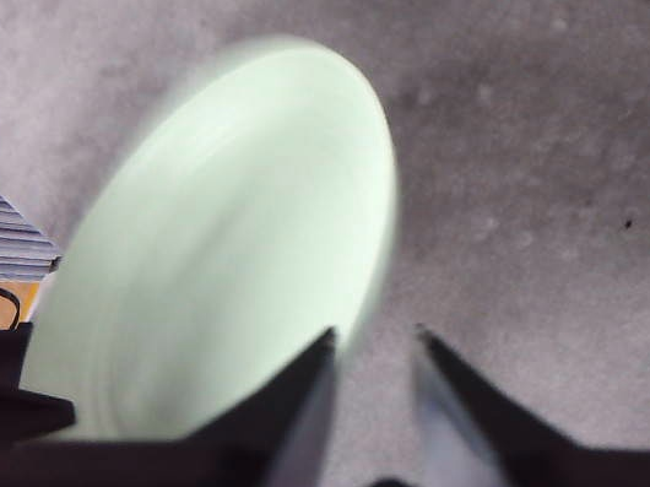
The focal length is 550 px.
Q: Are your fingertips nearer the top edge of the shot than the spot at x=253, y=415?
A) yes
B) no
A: A)
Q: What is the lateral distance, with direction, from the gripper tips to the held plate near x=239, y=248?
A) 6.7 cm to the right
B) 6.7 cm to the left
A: B)
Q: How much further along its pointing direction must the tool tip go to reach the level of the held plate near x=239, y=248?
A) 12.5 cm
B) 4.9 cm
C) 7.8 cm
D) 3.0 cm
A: A)
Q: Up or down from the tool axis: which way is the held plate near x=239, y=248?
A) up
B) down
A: B)
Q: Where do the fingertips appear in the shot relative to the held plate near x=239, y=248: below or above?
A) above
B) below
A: B)
